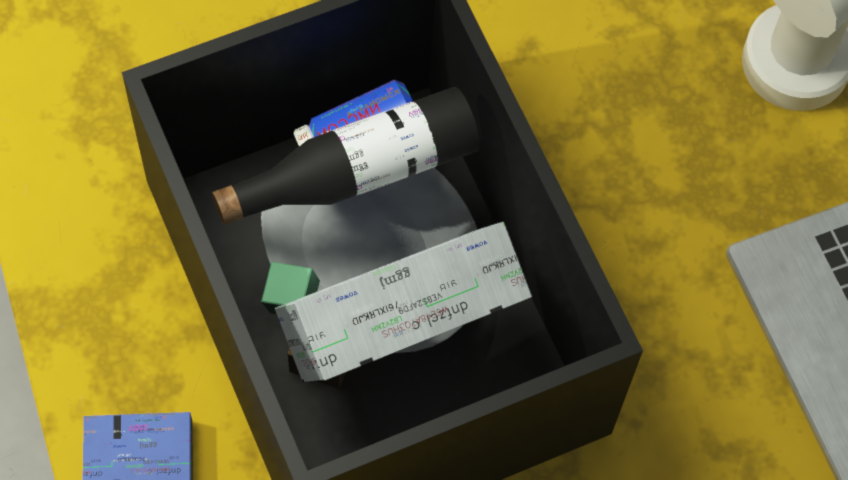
Prompt: The bottle @ (359, 157) is how far from the camera, in m?
Response: 1.71 meters

Prompt: The box @ (403, 303) is how far from the camera, in m?
Response: 1.67 meters

Prompt: The block @ (288, 285) is how far from the camera, in m?
Response: 1.72 meters

Prompt: The spot at (538, 307) is how far from the camera, in m?
Response: 1.86 meters

Prompt: The spot at (552, 317) is how far from the camera, in m?
Response: 1.82 meters

Prompt: The spot at (494, 47) is how far from the camera, in m?
Response: 1.98 meters

